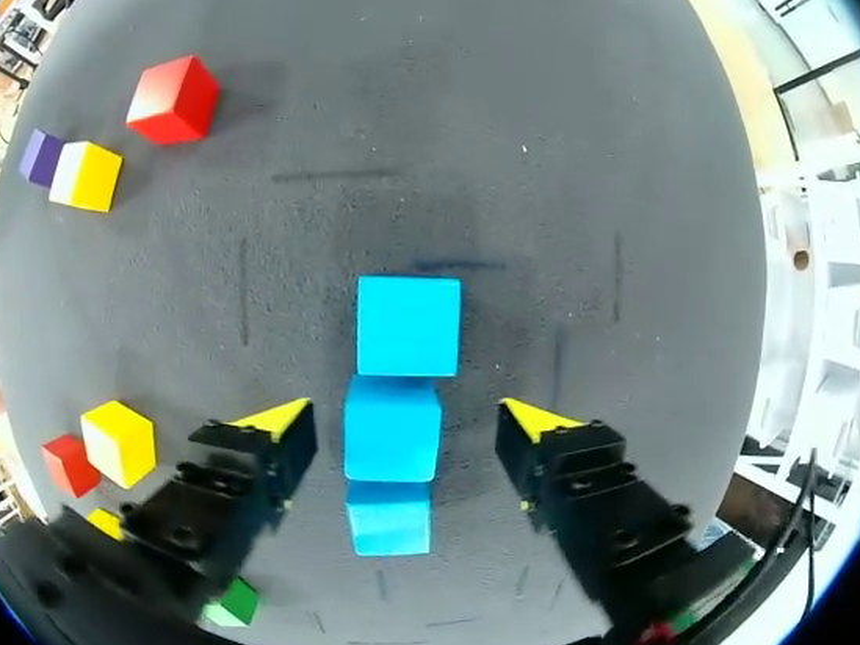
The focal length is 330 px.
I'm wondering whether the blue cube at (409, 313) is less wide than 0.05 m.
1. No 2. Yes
2.
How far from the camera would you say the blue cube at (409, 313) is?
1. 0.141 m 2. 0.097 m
2.
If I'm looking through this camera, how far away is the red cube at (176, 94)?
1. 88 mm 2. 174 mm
1.
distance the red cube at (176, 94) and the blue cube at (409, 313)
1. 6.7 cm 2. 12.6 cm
2.
